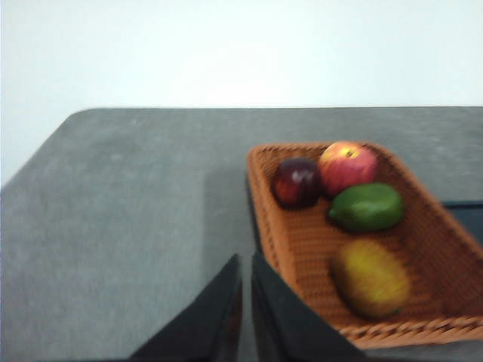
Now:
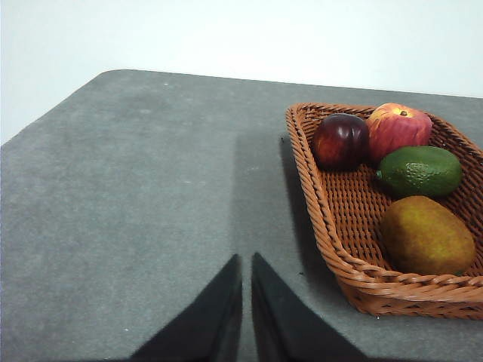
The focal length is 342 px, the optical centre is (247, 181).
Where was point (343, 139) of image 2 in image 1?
[297, 183]
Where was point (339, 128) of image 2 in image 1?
[295, 172]
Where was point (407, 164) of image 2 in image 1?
[354, 205]
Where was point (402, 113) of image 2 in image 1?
[348, 154]
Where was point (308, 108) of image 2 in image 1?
[267, 150]
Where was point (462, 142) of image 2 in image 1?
[403, 175]
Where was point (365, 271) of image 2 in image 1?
hidden
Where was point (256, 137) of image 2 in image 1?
[223, 175]
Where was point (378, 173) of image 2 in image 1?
[331, 211]
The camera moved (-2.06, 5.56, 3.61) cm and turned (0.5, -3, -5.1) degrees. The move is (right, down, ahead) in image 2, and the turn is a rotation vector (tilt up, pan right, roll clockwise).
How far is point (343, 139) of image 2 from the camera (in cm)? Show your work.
Match in image 1: (297, 183)
Lens distortion: small
Without the rotation = (297, 183) rotated by (-0.5, 3, 5.1) degrees = (315, 191)
Shift in y = 191 − 139 = 52 px
Pixels from centre = 191 − 181 = 10 px
Depth = (focal length × move down − pixels from centre × move ahead) ÷ shift = (342 × 5.56 − 10 × 3.61) ÷ 52 = (1901.52 − 36.1) ÷ 52 = 1865.42 ÷ 52 = 35.9 cm
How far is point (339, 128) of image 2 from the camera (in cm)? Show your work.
Match in image 1: (295, 172)
Lens distortion: small
Without the rotation = (295, 172) rotated by (-0.5, 3, 5.1) degrees = (314, 180)
Shift in y = 180 − 128 = 52 px
Pixels from centre = 180 − 181 = -1 px
Depth = (focal length × move down − pixels from centre × move ahead) ÷ shift = (342 × 5.56 − (-1) × 3.61) ÷ 52 = (1901.52 − (-3.61)) ÷ 52 = 1905.13 ÷ 52 = 36.6 cm
